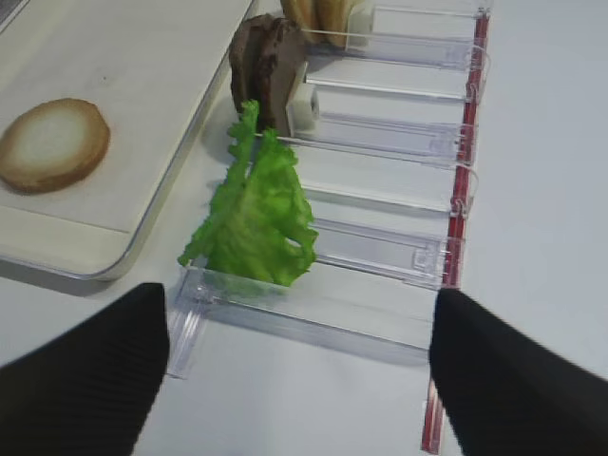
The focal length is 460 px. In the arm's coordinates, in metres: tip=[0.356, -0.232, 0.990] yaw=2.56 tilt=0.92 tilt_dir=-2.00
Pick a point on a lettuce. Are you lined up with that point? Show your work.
Lettuce: pixel (256, 235)
Spot straight below the gripper: (364, 408)
Offset right in the picture ≈ -0.057 m
Offset up in the picture ≈ 0.096 m
Picture right, in the arm's axes = (cos(yaw), sin(yaw)) = (cos(2.56), sin(2.56)) = (-0.836, 0.549)
Picture up, in the arm's axes = (-sin(yaw), cos(yaw)) = (-0.549, -0.836)
Move = offset right × picture right + offset up × picture up = -0.057 × (-0.836, 0.549) + 0.096 × (-0.549, -0.836) = (-0.005, -0.112) m
New position = tip + move = (0.356, -0.232) + (-0.005, -0.112) = (0.351, -0.344) m
Distance to move = √((-0.005)² + (-0.112)²) = 0.112 m
Lined up (within 0.02 m)? 0.112 ≥ 0.02, so no
